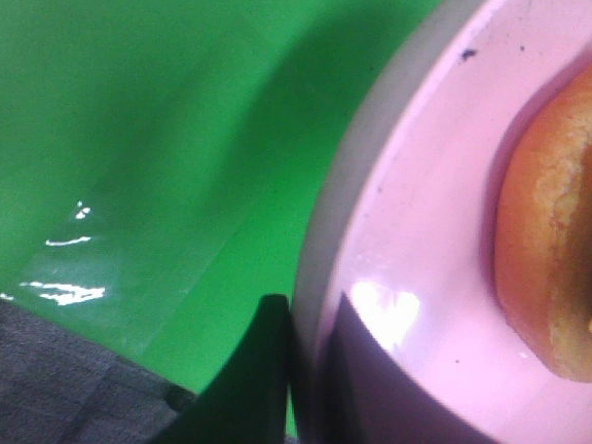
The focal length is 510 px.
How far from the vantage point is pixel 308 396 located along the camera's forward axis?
93 mm

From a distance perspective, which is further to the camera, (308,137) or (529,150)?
(308,137)

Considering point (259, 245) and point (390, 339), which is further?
point (259, 245)

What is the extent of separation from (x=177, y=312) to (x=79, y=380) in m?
0.934

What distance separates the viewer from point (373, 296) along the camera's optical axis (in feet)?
0.405

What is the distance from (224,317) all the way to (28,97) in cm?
11.9

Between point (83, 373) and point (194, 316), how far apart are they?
0.921m

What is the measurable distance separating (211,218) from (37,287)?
0.065 meters

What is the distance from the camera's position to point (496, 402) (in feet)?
0.501

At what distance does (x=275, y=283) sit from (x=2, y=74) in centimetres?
13.6

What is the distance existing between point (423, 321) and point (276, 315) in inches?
1.96

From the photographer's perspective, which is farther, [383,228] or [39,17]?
[39,17]

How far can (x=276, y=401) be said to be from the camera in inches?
3.21

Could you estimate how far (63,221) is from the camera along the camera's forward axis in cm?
17.3

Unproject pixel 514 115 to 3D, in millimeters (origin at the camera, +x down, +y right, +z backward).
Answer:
(-27, 55, -131)

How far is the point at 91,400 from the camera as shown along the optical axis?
41.60 inches

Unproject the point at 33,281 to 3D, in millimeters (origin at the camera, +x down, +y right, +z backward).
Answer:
(20, -89, -177)

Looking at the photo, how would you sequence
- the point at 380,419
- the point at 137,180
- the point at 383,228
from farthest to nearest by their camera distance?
1. the point at 137,180
2. the point at 383,228
3. the point at 380,419

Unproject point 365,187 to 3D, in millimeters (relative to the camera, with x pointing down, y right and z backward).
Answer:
(-5, 11, -82)

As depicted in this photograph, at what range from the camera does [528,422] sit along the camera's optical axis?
15.6 centimetres

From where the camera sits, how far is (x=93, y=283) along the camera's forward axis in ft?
0.618

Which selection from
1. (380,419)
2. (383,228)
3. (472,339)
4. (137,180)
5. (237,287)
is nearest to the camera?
(380,419)

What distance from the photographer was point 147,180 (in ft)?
0.602
